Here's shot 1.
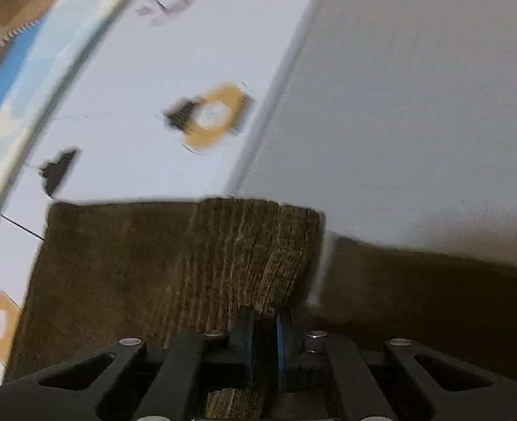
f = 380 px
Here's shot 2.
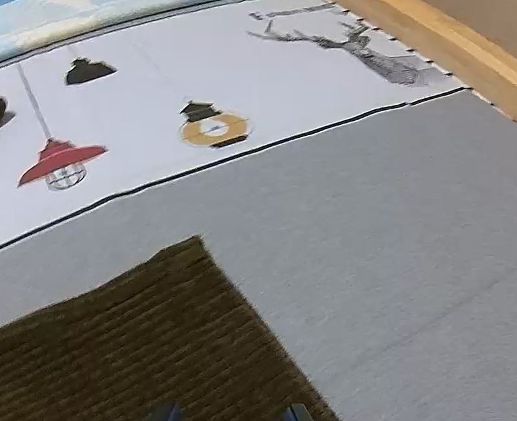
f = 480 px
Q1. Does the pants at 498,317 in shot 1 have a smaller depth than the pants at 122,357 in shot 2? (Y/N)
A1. Y

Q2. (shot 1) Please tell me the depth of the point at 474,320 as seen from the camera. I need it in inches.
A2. 4.8

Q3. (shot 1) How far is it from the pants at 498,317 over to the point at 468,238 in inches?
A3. 1.7

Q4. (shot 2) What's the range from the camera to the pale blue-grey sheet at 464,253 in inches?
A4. 12.6

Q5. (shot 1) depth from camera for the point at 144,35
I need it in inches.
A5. 15.2

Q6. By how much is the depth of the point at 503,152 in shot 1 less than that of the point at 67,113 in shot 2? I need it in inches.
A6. 10.5

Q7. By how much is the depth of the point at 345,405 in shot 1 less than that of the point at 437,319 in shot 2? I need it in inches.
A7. 8.6

